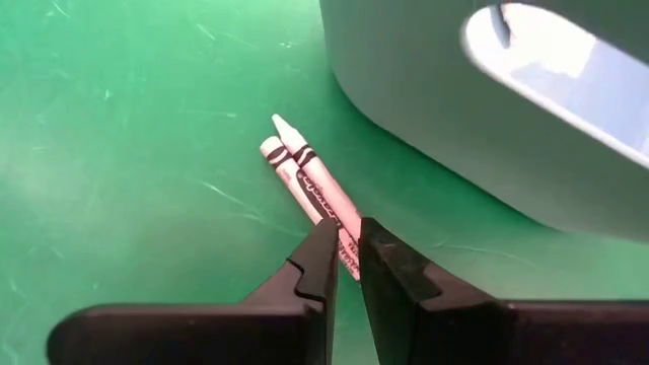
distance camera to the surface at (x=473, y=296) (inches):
2.4
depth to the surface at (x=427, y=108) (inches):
3.8
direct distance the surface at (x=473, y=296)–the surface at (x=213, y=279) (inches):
4.1
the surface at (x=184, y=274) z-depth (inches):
5.2
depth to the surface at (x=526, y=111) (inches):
2.7
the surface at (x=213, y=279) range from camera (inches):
5.2
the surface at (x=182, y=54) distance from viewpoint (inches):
6.0
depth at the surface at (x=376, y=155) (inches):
5.7
